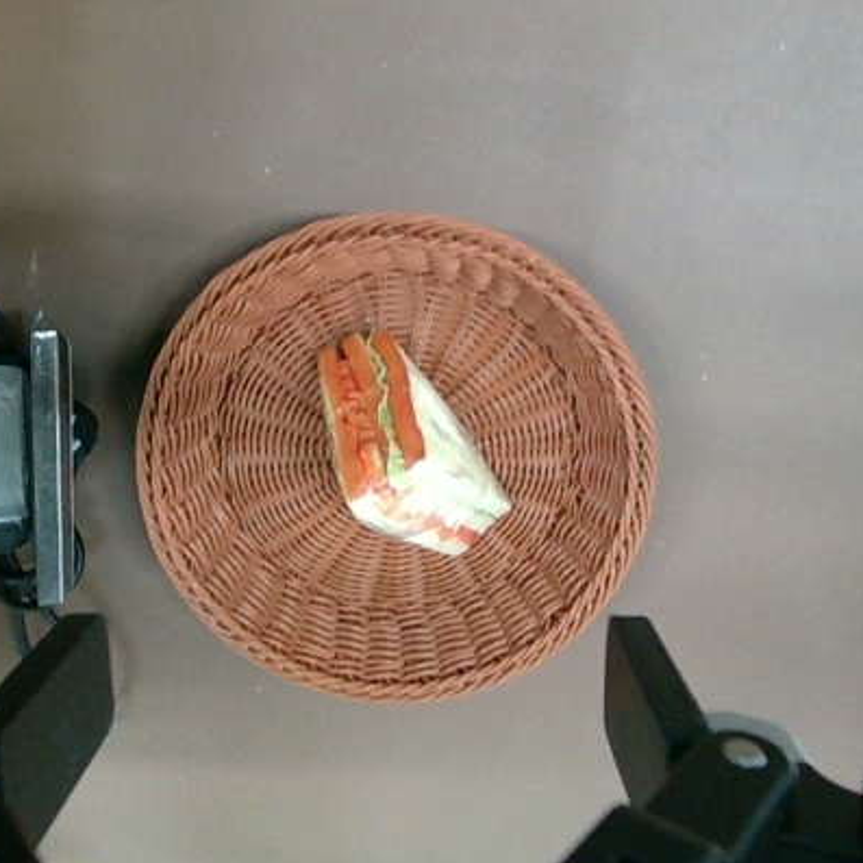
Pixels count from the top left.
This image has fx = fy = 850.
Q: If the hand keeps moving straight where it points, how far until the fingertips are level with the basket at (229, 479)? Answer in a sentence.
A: The approach-axis offset between the TCP and the basket at (229, 479) is 34.8 centimetres.
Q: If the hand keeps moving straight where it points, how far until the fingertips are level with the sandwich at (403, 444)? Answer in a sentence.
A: The approach-axis offset between the TCP and the sandwich at (403, 444) is 24.1 centimetres.
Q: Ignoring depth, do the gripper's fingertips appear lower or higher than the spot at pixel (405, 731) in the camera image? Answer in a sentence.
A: In the camera image, the gripper's fingertips appear higher than the spot at pixel (405, 731).
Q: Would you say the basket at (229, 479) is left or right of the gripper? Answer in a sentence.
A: The lateral correction needed for the basket at (229, 479) is to the left.
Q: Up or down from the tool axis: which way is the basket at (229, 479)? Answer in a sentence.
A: To aim directly at the basket at (229, 479), the end effector must shift, in its own frame, down.
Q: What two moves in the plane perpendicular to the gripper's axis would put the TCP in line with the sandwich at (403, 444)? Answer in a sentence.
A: The in-plane displacement from the gripper axis to the sandwich at (403, 444) amounts to 0.2 centimetres to the right and 3.0 centimetres down.
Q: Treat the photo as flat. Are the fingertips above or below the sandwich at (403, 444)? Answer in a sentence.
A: In the photo, the fingertips are below the sandwich at (403, 444).
